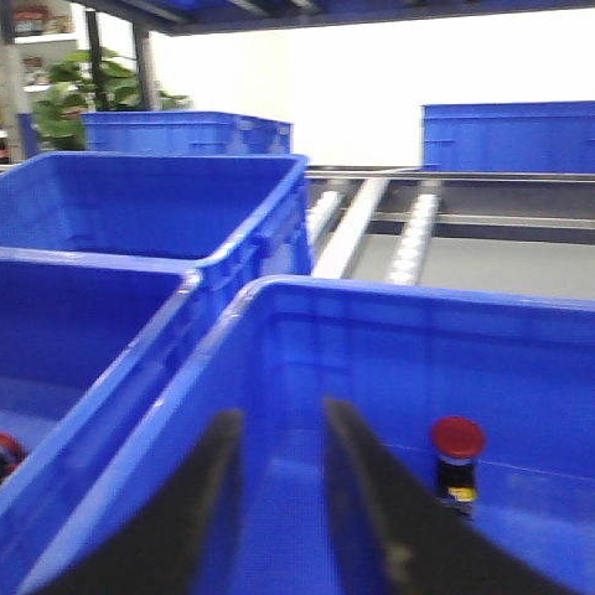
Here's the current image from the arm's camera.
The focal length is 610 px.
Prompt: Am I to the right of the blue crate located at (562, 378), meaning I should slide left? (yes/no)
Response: No

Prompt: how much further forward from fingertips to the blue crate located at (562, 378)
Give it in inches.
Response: 11.3

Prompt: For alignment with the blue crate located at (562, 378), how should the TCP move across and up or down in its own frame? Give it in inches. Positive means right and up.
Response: [8.2, -5.8]

